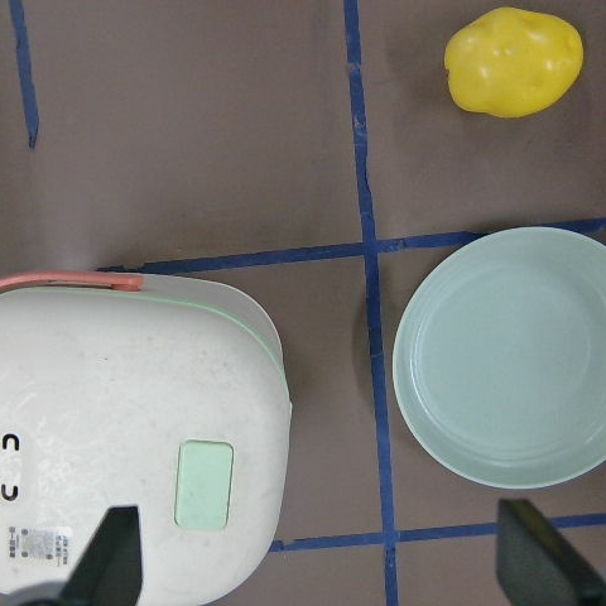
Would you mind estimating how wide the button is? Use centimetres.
That'd be about 2.6 centimetres.
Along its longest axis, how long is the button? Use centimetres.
That's around 4.6 centimetres.
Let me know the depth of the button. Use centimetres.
28.5 centimetres from the camera.
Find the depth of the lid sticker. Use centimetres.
Approximately 29.0 centimetres.
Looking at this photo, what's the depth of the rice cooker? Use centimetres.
Somewhere near 28.1 centimetres.
